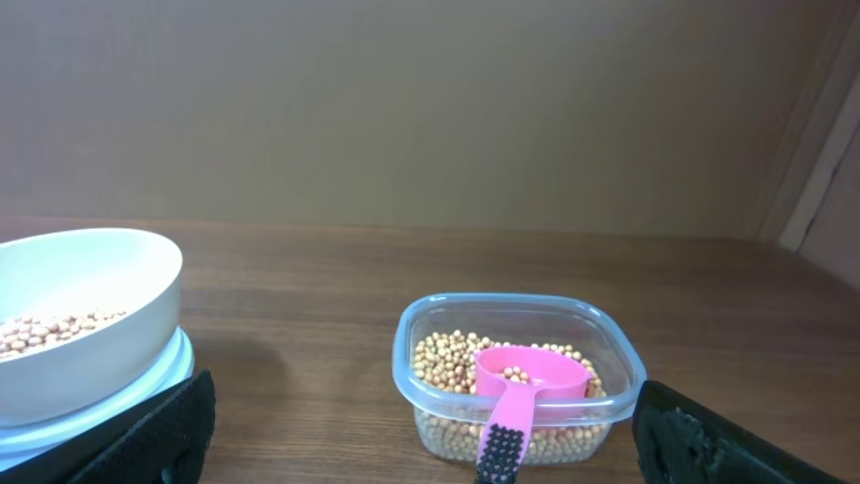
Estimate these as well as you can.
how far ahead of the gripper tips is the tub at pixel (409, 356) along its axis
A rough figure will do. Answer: 16 centimeters
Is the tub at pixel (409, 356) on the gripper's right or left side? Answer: left
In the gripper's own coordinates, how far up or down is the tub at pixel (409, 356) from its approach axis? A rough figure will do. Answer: down: 12 centimeters
